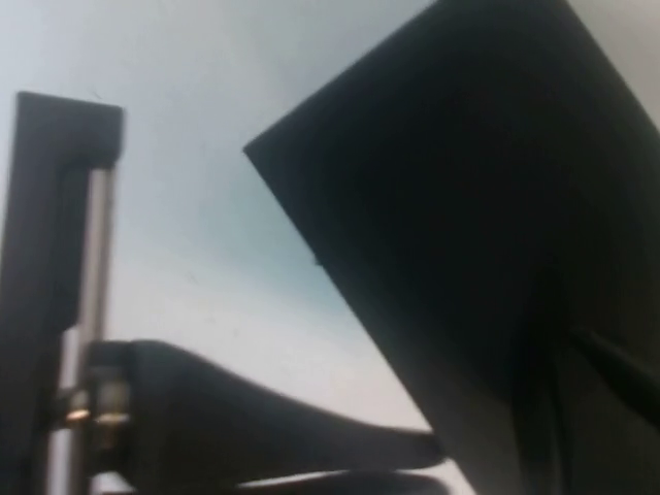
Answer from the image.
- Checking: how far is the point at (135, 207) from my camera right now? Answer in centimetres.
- approx. 22.9 cm
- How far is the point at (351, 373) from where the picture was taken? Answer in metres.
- approx. 0.207 m
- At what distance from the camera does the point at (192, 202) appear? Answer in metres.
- approx. 0.220 m
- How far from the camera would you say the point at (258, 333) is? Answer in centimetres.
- approx. 21.6 cm
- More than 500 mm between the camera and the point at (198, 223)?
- no
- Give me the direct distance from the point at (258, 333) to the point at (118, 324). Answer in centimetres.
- approx. 5.8 cm
